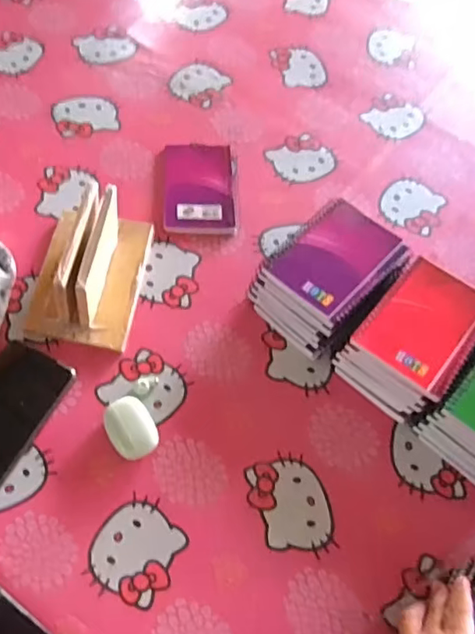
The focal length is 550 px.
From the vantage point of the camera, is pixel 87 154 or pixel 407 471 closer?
pixel 407 471

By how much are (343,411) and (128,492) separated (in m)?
0.23

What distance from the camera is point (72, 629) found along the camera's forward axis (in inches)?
15.69

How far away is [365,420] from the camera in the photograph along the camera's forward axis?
551mm

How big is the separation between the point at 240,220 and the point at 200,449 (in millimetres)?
277

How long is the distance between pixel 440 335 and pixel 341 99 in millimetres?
398

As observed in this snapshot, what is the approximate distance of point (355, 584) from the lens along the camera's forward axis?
0.46 meters

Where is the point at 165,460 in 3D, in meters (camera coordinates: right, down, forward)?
(-0.069, 0.136, 0.488)

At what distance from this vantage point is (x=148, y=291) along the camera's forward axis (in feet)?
1.91

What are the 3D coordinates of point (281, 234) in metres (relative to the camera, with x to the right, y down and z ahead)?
(0.042, -0.086, 0.657)

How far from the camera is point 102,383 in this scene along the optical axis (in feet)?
1.70

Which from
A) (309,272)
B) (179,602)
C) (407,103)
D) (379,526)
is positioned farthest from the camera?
(407,103)

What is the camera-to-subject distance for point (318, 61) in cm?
83.1

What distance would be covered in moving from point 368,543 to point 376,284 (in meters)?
0.24

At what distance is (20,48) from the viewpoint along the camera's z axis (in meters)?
0.76

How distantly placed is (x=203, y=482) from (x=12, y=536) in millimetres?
176

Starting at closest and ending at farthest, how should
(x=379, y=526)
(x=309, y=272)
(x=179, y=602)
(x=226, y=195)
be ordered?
(x=179, y=602) → (x=379, y=526) → (x=309, y=272) → (x=226, y=195)

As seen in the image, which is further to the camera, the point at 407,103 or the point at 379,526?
the point at 407,103

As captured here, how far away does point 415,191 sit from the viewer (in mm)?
726

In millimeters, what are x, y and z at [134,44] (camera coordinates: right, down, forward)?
(-151, -364, 800)

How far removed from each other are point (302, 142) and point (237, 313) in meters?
0.27

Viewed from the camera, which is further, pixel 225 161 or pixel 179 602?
pixel 225 161

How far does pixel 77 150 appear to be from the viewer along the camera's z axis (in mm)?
675
